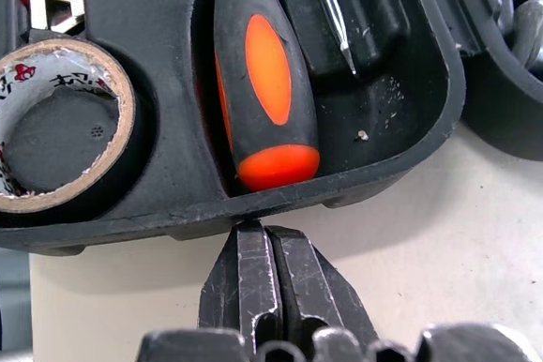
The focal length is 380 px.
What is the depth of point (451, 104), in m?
0.097
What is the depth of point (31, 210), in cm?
10.7
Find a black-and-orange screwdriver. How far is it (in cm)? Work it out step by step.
Position in the image: (266, 98)
Edge pixels: (220, 98), (310, 83)
Apparent span = √((310 - 220)² + (98 - 83)²) = 91 px
Real span ≈ 2.6 cm
Depth = focal length × real span / apparent span = 380 × 2.6 / 91 = 10.9 cm
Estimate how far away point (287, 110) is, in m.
0.103
